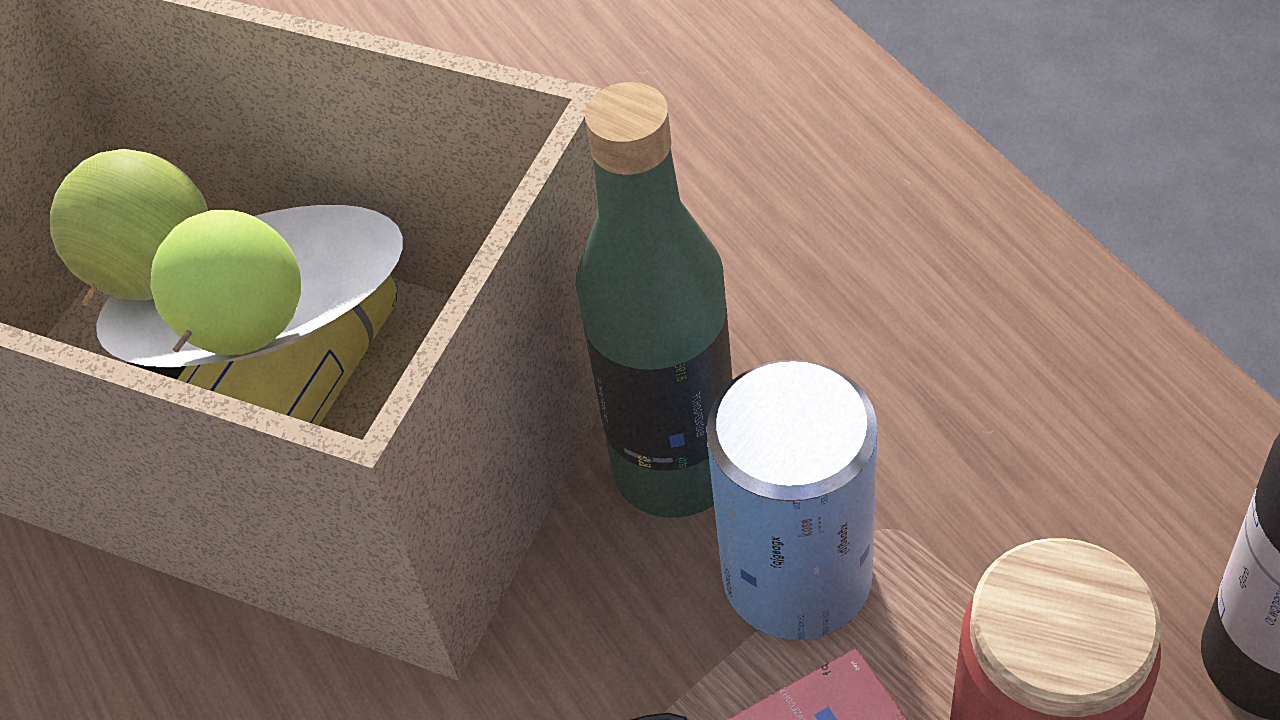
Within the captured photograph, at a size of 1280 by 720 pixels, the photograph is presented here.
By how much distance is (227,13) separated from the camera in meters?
0.750

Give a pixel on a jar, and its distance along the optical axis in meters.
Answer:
(1058, 637), 0.568 meters

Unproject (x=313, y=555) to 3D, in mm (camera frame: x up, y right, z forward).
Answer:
(-80, -133, 683)

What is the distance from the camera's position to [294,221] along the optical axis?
0.799 metres

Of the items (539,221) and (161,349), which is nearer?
(539,221)

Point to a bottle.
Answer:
[650,309]

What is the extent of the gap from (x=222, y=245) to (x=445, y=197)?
15.6 centimetres

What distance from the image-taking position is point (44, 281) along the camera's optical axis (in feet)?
2.800

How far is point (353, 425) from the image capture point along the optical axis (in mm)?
814

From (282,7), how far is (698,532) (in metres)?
0.451

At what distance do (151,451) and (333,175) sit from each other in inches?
7.87

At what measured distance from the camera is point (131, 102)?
0.838m

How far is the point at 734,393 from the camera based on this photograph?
658 millimetres

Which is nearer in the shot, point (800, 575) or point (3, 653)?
point (800, 575)

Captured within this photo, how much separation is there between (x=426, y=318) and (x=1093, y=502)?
0.338 meters

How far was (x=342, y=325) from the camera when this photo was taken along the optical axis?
0.789m

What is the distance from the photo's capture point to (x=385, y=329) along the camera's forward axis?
84.8 cm

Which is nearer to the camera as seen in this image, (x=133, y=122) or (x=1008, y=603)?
(x=1008, y=603)

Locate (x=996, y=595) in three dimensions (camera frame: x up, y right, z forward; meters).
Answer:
(-0.081, 0.123, 0.580)
